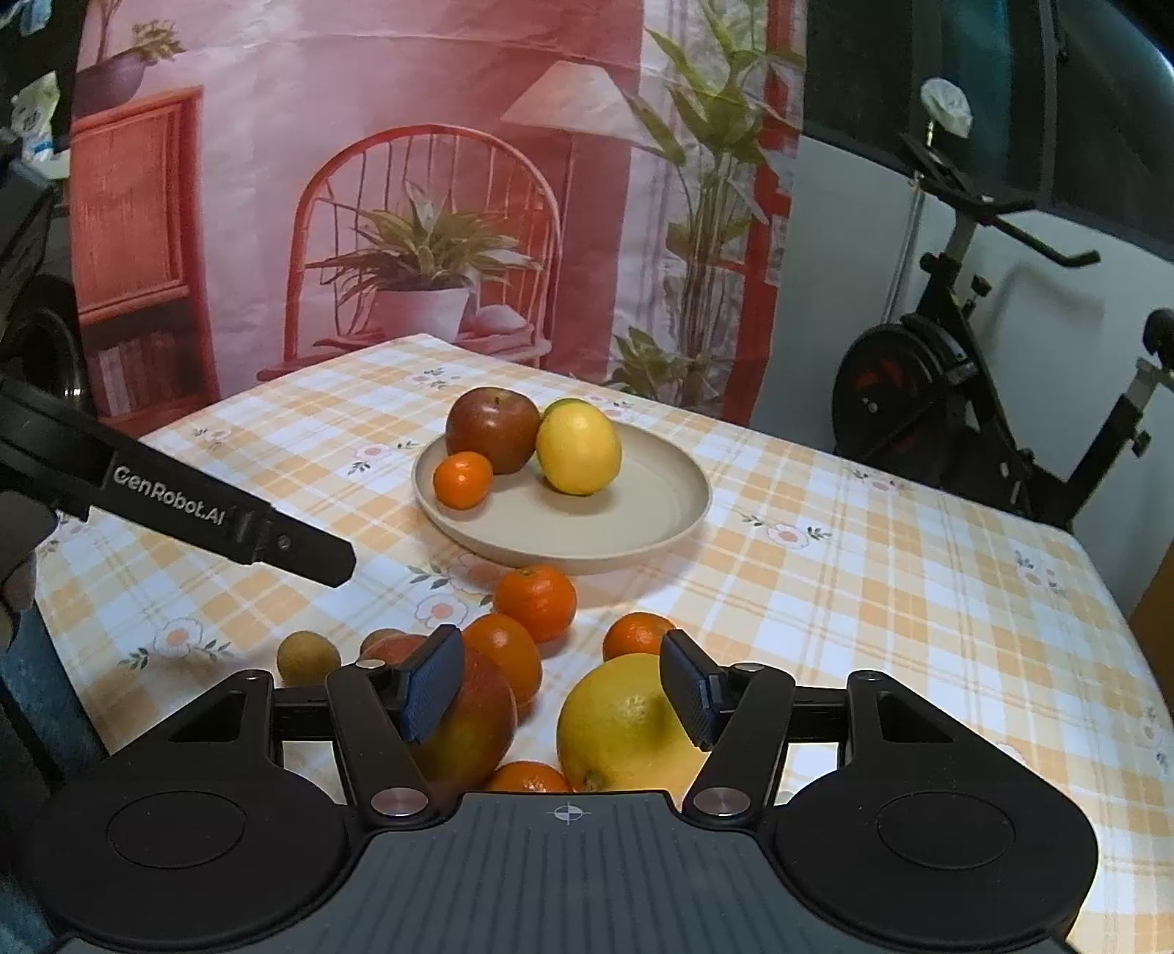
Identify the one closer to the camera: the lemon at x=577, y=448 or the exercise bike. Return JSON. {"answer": "lemon"}
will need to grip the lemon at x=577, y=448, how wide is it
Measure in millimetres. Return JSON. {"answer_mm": 55}
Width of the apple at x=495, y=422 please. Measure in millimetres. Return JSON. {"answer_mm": 63}
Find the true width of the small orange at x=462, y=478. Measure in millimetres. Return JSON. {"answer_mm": 37}
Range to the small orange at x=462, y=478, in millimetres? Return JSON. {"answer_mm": 339}
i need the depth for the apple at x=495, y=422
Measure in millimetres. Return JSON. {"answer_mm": 361}
